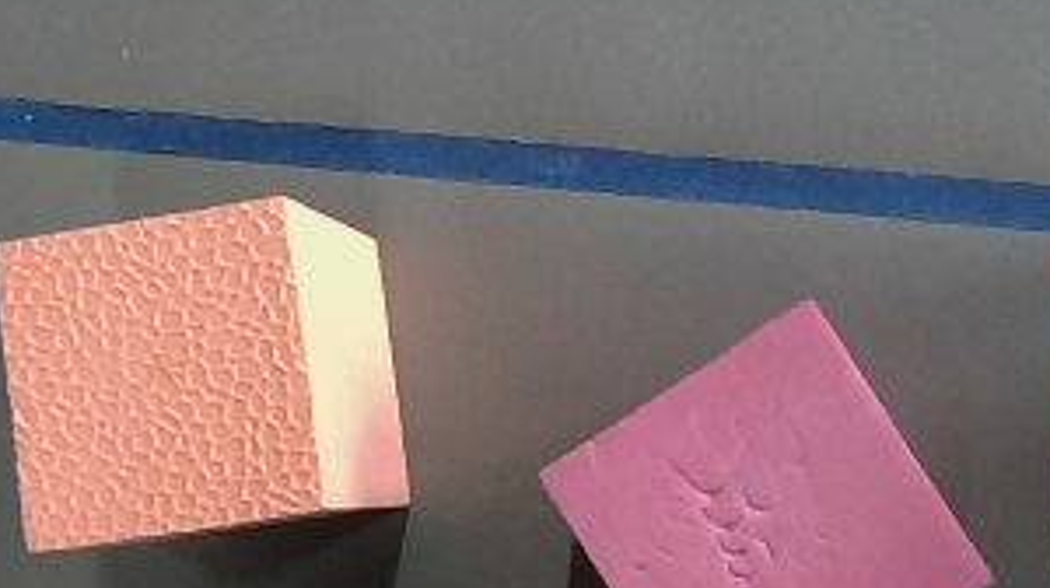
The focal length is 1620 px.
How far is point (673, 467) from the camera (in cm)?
29.4
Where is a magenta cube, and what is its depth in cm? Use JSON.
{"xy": [764, 526], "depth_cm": 29.2}
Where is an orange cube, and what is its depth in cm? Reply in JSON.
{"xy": [197, 421], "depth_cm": 30.3}
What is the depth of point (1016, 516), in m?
0.34
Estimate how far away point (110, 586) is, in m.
0.37
